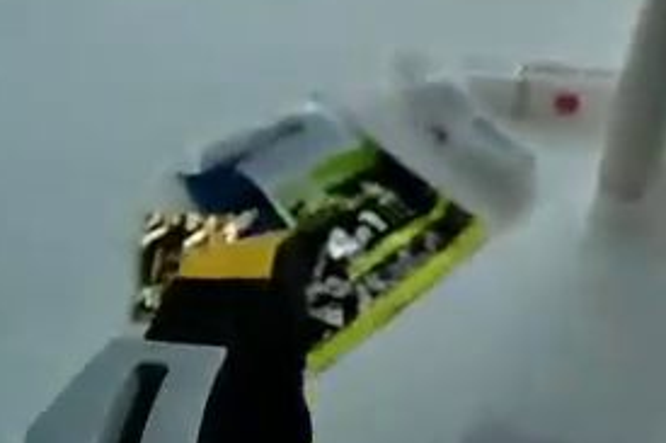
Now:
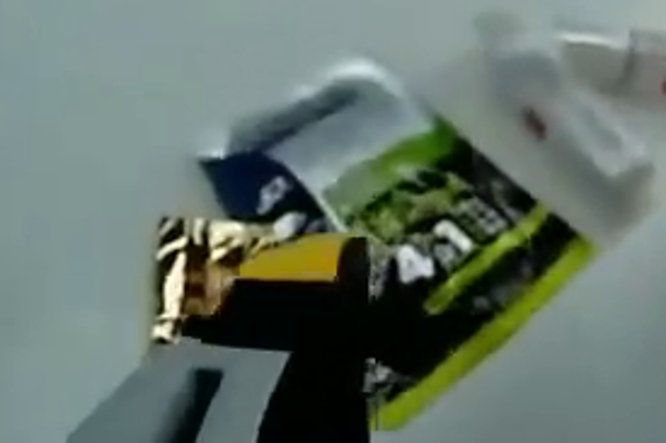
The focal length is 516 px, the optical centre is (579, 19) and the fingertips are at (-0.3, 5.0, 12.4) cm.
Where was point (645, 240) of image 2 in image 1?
[535, 222]
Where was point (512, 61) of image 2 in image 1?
[423, 89]
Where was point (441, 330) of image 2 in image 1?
[362, 290]
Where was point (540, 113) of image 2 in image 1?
[443, 126]
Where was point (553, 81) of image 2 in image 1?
[457, 103]
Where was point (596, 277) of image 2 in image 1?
[492, 250]
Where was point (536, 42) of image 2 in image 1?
[446, 75]
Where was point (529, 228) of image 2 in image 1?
[434, 214]
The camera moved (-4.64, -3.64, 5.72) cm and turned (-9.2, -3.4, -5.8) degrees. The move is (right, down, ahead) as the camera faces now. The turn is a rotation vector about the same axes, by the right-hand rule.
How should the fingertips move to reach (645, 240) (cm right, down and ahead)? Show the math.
Same point in image 1: (535, 222)
Lens distortion: large, but it has little effect on this depth
With the camera's turn undone = (535, 222) rotated by (9.2, 3.4, 5.8) degrees = (552, 127)
Shift in y = 127 - 240 = -113 px
Pixels from centre = 127 - 19 = 108 px
Depth = (focal length × move down - pixels from centre × move ahead) / shift = (516 × (-3.64) - 108 × 5.72) / (-113) = (-1878.24 - 617.76) / (-113) = -2496 / (-113) = 22.1 cm
Right of the camera ≈ 3.0 cm
Down from the camera ≈ 10.2 cm
Offset = (right, down, depth) - fingertips = (3.0, 10.2, 22.1) - (-0.3, 5.0, 12.4) = (3.3, 5.2, 9.7) cm
Is that point where the fingertips would close? no
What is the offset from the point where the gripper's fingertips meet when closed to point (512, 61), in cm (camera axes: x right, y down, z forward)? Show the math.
Same point in image 1: (423, 89)
Lens distortion: small
With the camera's turn undone = (423, 89) rotated by (9.2, 3.4, 5.8) degrees = (455, -9)
Shift in y = -9 - 61 = -70 px
Pixels from centre = -9 - 19 = -28 px
Depth = (focal length × move down - pixels from centre × move ahead) / shift = (516 × (-3.64) - (-28) × 5.72) / (-70) = (-1878.24 - (-160.16)) / (-70) = -1718.08 / (-70) = 24.5 cm
Right of the camera = (x - centre x) × depth / focal length = (512 - 579) × 24.5 / 516 = -3.2 cm
Down from the camera = (y - centre y) × depth / focal length = (61 - 19) × 24.5 / 516 = 2.0 cm
Offset = (right, down, depth) - fingertips = (-3.2, 2.0, 24.5) - (-0.3, 5.0, 12.4) = (-2.9, -3.0, 12.1) cm
Is that point where the fingertips would close? no
